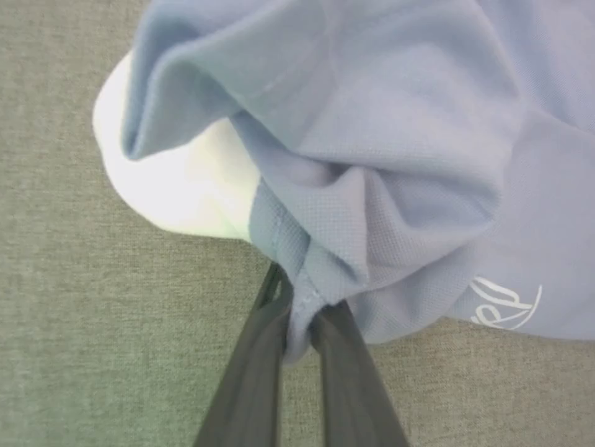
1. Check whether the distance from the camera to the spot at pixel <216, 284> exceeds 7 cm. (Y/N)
Y
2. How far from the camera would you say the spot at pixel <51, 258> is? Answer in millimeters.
106 mm
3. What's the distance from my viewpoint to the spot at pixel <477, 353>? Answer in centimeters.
13.1 cm
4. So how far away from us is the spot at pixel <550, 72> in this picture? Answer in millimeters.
169 mm
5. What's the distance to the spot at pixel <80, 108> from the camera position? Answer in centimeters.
12.1 cm
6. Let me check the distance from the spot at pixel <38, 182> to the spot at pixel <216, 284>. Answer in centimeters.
7.4 cm
